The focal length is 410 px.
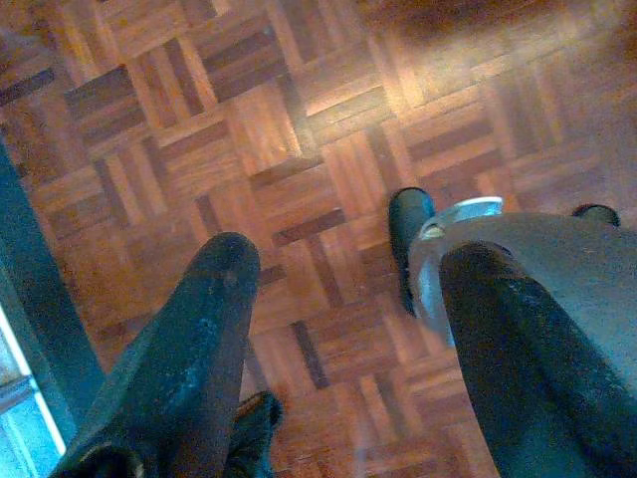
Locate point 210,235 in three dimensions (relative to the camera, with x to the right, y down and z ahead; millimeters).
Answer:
(-186, -9, 679)

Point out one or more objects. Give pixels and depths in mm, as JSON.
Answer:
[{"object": "brown parquet floor", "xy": [299, 128], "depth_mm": 636}]

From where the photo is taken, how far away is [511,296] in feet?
0.240

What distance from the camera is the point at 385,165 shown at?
62.8cm

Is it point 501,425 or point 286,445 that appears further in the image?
point 286,445

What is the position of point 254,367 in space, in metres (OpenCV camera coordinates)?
(-0.117, 0.222, 0.708)

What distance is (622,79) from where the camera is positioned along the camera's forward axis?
22.32 inches

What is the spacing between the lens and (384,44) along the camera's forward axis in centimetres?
60.3

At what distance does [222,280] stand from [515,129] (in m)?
0.628

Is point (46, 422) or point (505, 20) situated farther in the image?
point (46, 422)

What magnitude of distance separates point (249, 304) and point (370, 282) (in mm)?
575

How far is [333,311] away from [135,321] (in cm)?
35.5

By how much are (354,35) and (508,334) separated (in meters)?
0.627

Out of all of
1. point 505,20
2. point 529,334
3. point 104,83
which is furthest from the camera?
point 104,83

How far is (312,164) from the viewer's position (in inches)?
25.30

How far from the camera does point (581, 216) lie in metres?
0.591

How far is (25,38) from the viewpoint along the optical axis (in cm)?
65.9

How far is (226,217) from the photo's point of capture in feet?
2.207
